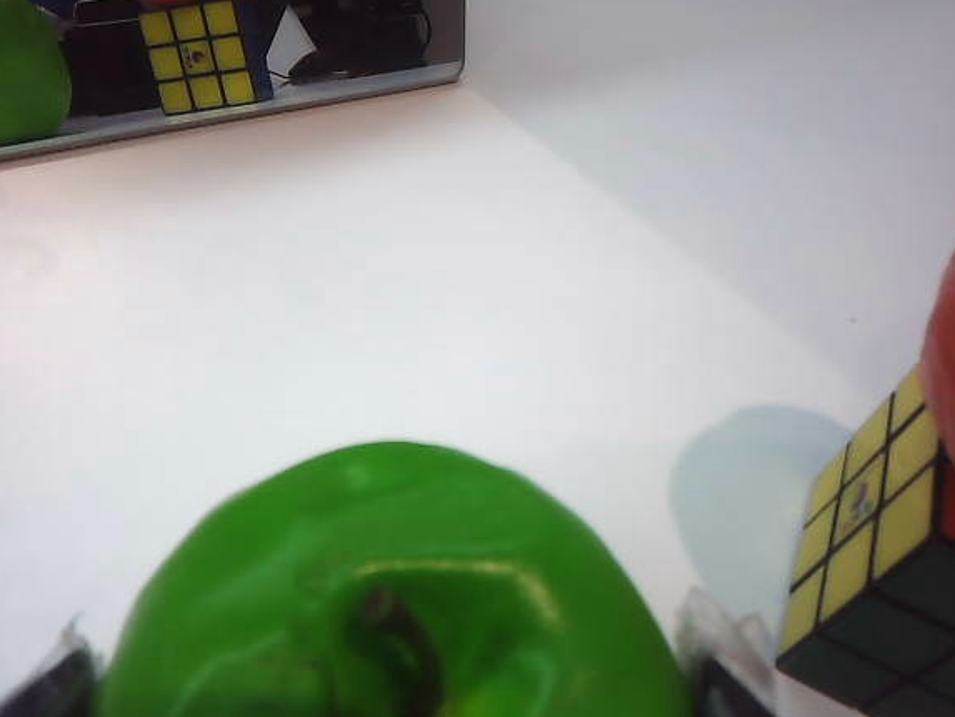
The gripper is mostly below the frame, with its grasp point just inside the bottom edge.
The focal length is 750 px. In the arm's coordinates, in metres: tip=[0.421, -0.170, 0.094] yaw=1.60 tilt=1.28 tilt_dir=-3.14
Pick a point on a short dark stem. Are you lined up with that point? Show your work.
Short dark stem: at (424, 701)
Where the gripper would land, going straight down: (385, 681)
Error right in the image ≈ 0.005 m
Error up in the image ≈ -0.005 m
Image right, in the arm's axes = (cos(yaw), sin(yaw)) = (cos(1.60), sin(1.60)) = (-0.029, 1.000)
Image up, in the arm's axes = (-sin(yaw), cos(yaw)) = (-1.000, -0.029)
Move = error right · image right + error up · image up = 0.005 · (-0.029, 1.000) + (-0.005) · (-1.000, -0.029) = (0.005, 0.005) m
Goal = tip + move = (0.421, -0.170) + (0.005, 0.005) = (0.426, -0.165) m
Length of the move = √(0.005² + 0.005²) = 0.007 m
Lined up (within 0.02 m)? 0.007 < 0.02, so yes
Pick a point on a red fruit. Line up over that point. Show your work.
Red fruit: at (950, 350)
Where the gripper would land, going straight down: (385, 681)
Error right in the image ≈ 0.081 m
Error up in the image ≈ 0.046 m
Image right, in the arm's axes = (cos(yaw), sin(yaw)) = (cos(1.60), sin(1.60)) = (-0.029, 1.000)
Image up, in the arm's axes = (-sin(yaw), cos(yaw)) = (-1.000, -0.029)
Move = error right · image right + error up · image up = 0.081 · (-0.029, 1.000) + 0.046 · (-1.000, -0.029) = (-0.048, 0.080) m
Goal = tip + move = (0.421, -0.170) + (-0.048, 0.080) = (0.373, -0.090) m
Length of the move = √((-0.048)² + 0.080²) = 0.093 m
Already lined up (within 0.02 m)? 0.093 ≥ 0.02, so no
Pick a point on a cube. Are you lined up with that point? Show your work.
Cube: at (880, 622)
Where the gripper would land, going straight down: (385, 681)
Error right in the image ≈ 0.091 m
Error up in the image ≈ 0.028 m
Image right, in the arm's axes = (cos(yaw), sin(yaw)) = (cos(1.60), sin(1.60)) = (-0.029, 1.000)
Image up, in the arm's axes = (-sin(yaw), cos(yaw)) = (-1.000, -0.029)
Move = error right · image right + error up · image up = 0.091 · (-0.029, 1.000) + 0.028 · (-1.000, -0.029) = (-0.031, 0.090) m
Goal = tip + move = (0.421, -0.170) + (-0.031, 0.090) = (0.390, -0.080) m
Length of the move = √((-0.031)² + 0.090²) = 0.095 m
Lined up (within 0.02 m)? 0.095 ≥ 0.02, so no
